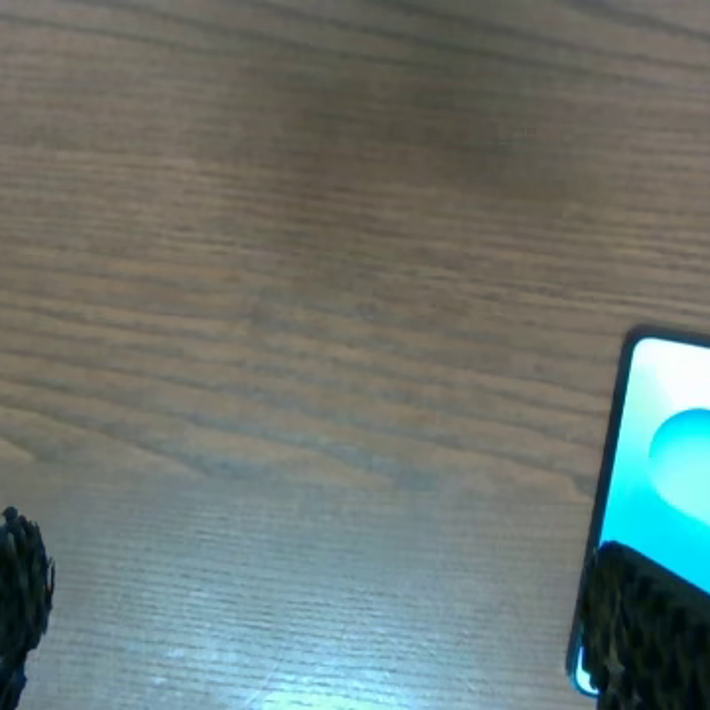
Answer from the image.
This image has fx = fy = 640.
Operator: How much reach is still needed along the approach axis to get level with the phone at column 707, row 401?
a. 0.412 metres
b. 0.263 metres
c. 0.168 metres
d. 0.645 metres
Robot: c
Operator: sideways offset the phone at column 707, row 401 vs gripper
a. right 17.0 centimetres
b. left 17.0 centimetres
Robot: a
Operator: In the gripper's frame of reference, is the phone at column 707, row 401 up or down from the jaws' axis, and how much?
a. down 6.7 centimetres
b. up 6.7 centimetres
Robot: a
